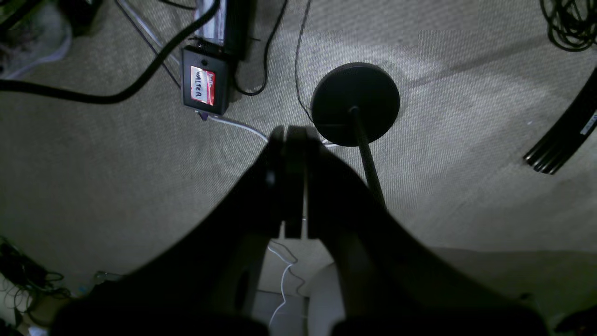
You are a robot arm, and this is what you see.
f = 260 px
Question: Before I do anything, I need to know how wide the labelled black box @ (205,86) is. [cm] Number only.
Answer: 10.0

